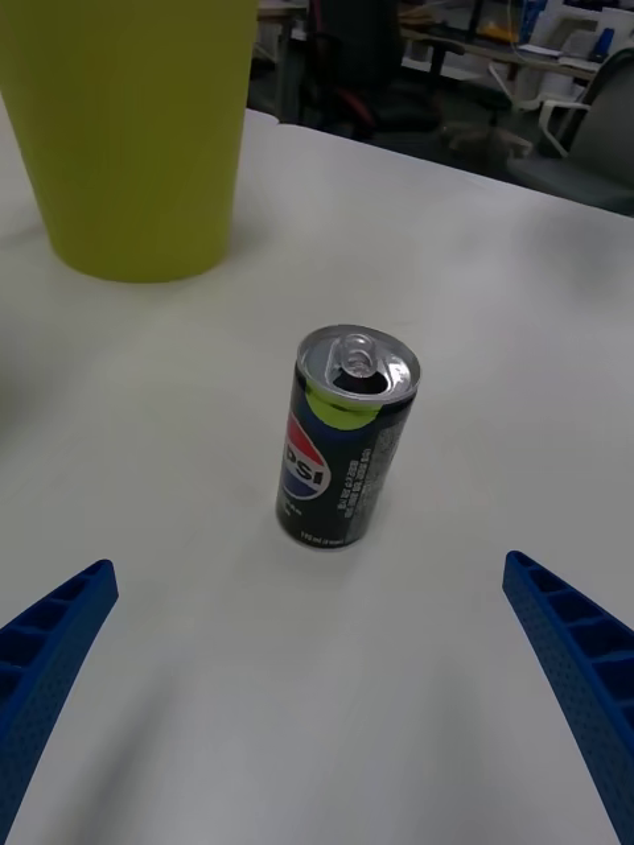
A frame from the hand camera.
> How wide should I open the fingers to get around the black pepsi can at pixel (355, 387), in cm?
4.8 centimetres
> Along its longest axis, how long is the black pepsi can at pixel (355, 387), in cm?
11.2 centimetres
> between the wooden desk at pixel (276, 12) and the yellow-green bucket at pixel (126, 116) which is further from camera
The wooden desk
